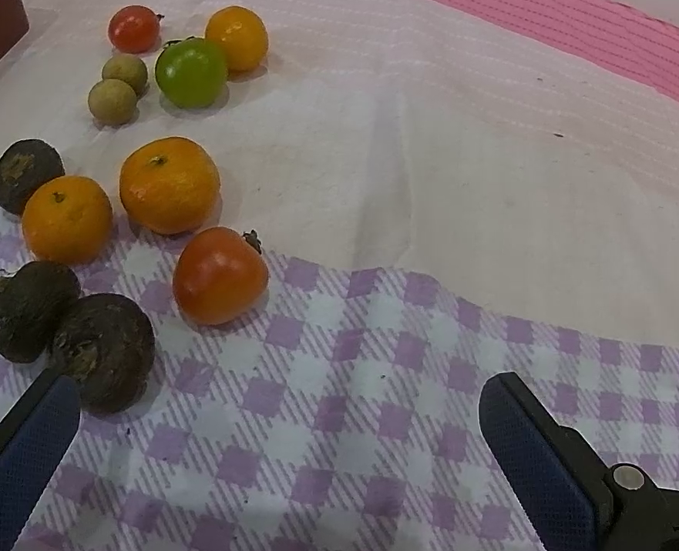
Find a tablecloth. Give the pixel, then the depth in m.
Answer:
(469,192), 0.223 m

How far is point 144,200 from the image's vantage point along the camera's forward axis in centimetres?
16.7

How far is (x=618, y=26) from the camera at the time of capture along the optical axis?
0.36 meters

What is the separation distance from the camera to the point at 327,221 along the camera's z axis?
0.667ft

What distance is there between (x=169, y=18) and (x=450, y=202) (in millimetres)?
220

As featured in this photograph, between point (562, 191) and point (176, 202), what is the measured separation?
7.67 inches

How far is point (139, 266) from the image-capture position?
180 millimetres

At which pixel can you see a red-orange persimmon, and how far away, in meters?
(220, 275), 0.156 meters

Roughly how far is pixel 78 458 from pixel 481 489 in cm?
14.4

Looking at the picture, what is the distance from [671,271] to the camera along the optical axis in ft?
0.72

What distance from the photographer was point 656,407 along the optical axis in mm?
181

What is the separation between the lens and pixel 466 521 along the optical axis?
0.15 m

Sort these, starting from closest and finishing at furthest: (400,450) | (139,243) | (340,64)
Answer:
(400,450), (139,243), (340,64)

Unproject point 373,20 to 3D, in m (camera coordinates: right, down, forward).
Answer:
(0.027, -0.172, 0.291)

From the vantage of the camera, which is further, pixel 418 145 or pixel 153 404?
pixel 418 145

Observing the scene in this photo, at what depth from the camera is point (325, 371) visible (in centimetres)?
17.1

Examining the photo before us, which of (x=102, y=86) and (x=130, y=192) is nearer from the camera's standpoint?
(x=130, y=192)

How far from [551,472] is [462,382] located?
9.8cm

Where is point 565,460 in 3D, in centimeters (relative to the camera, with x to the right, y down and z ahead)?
(4.2, 3.4, 7.5)
